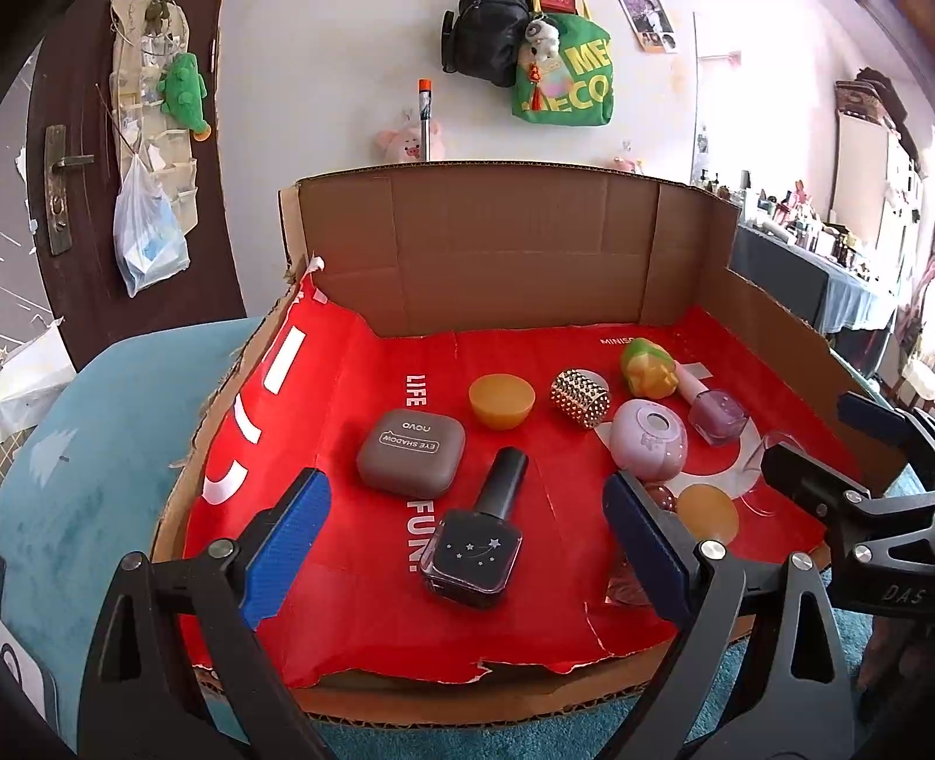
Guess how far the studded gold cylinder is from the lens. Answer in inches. approximately 7.8 in
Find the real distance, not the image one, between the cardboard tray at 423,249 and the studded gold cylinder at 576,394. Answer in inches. approximately 5.9 in
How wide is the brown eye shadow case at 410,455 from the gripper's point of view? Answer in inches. approximately 1.9 in
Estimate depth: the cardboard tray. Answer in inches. approximately 9.9 in
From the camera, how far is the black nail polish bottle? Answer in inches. approximately 4.7 in
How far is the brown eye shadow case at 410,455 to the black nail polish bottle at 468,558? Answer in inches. approximately 2.3 in
